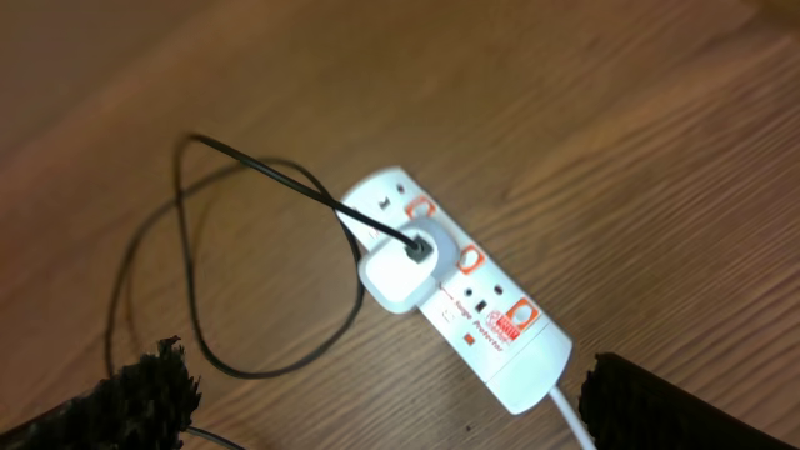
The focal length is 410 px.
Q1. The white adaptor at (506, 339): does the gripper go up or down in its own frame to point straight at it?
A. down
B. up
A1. A

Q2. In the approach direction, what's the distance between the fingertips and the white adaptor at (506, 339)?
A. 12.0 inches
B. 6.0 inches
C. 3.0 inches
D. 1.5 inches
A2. B

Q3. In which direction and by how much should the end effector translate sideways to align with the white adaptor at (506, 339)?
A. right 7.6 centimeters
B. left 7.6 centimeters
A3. A

